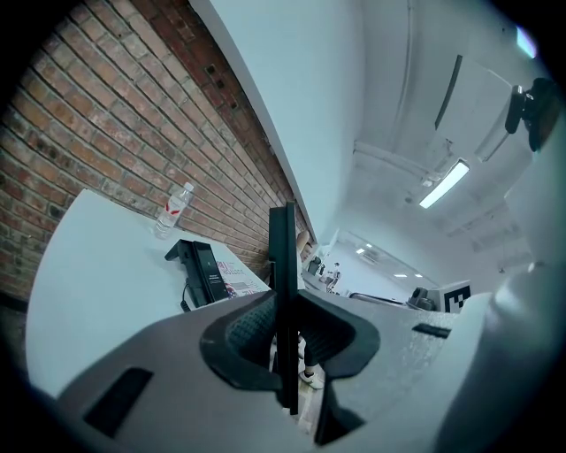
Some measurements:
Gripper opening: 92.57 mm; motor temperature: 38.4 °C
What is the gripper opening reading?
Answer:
92.57 mm
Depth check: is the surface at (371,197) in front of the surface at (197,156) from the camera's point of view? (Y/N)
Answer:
N
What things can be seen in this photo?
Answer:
A clear bottle, a black device, a printed sheet, gripper jaws, a white table, a brick wall and ceiling lights.
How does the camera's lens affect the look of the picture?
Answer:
The wide lens bends and tilts the scene and leaves dark corners around the edges.
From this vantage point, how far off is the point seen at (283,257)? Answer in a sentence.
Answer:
It's 10.7 cm away.
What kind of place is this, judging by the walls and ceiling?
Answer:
It is an indoor room with a brick wall and a white ceiling with strip lights.
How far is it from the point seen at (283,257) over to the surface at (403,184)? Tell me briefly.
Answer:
Around 298.1 cm.
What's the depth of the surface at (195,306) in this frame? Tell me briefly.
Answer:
Maybe 26.7 cm.
